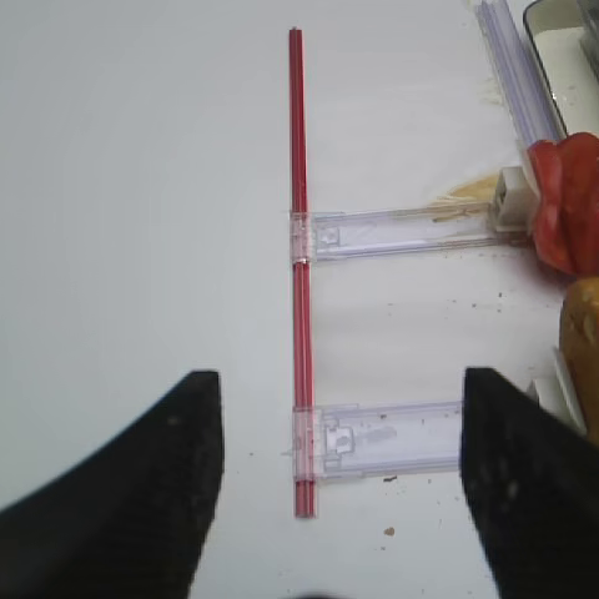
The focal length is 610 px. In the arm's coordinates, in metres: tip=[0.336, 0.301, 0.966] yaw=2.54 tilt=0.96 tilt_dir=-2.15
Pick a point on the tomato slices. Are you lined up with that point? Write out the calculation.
Tomato slices: at (570, 204)
Where the gripper would land if lowered vertically: (353, 572)
Offset right in the image: about 0.130 m
Offset up in the image: about 0.183 m
Image right, in the arm's axes = (cos(yaw), sin(yaw)) = (cos(2.54), sin(2.54)) = (-0.824, 0.566)
Image up, in the arm's axes = (-sin(yaw), cos(yaw)) = (-0.566, -0.824)
Move = offset right * image right + offset up * image up = 0.130 * (-0.824, 0.566) + 0.183 * (-0.566, -0.824) = (-0.211, -0.077) m
Target = tip + move = (0.336, 0.301) + (-0.211, -0.077) = (0.125, 0.224) m
Length of the move = sqrt((-0.211)^2 + (-0.077)^2) = 0.225 m
Lined up (within 0.02 m)? 0.225 >= 0.02, so no
